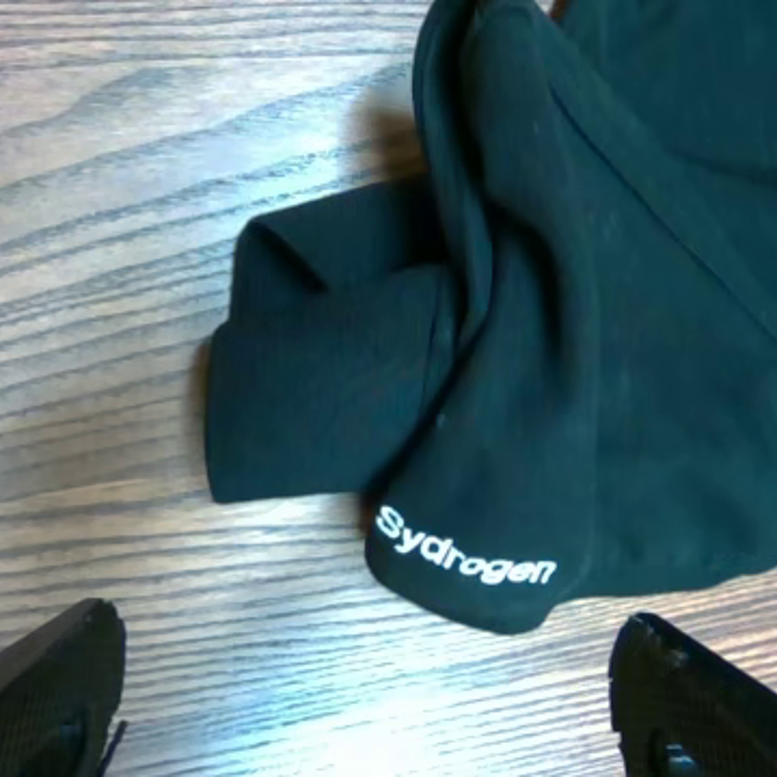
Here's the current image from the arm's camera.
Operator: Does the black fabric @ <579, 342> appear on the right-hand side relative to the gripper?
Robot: Yes
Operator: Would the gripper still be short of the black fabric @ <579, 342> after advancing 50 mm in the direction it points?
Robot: Yes
